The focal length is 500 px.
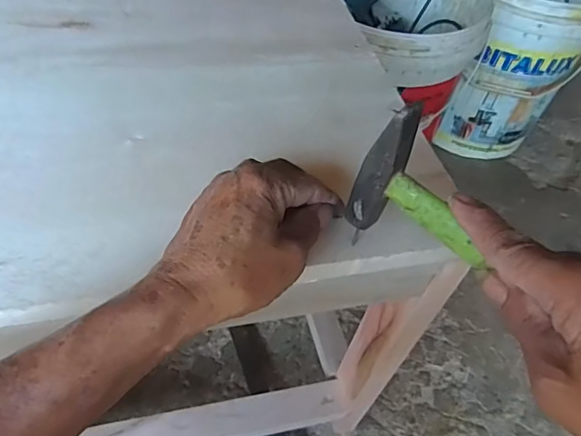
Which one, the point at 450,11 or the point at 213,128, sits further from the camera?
the point at 450,11

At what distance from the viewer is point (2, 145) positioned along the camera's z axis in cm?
37.9

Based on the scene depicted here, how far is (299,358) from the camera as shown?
804mm

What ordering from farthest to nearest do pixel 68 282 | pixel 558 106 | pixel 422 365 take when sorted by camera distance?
pixel 558 106, pixel 422 365, pixel 68 282

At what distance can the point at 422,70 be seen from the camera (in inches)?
31.17

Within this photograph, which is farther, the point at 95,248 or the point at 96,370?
the point at 95,248

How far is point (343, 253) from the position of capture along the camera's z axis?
351mm

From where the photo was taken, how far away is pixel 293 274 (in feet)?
0.959

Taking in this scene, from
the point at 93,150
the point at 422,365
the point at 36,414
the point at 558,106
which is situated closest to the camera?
the point at 36,414

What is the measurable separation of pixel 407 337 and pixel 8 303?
352mm

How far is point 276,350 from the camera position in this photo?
808mm

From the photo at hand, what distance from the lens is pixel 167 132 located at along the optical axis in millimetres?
413

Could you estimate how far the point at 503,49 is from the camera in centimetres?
93.9

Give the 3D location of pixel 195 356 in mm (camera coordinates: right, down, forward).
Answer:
(-153, 221, 792)

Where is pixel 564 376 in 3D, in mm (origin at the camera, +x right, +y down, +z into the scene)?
(116, 68, 219)

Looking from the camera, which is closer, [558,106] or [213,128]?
[213,128]

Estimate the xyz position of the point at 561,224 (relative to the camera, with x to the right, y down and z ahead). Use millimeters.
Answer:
(543, 12, 1036)

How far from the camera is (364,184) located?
306 millimetres

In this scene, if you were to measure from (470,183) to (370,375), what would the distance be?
0.623m

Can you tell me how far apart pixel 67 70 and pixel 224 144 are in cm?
17.4

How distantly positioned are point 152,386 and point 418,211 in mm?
600

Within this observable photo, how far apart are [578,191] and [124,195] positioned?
3.442ft

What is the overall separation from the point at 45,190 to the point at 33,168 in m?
0.027
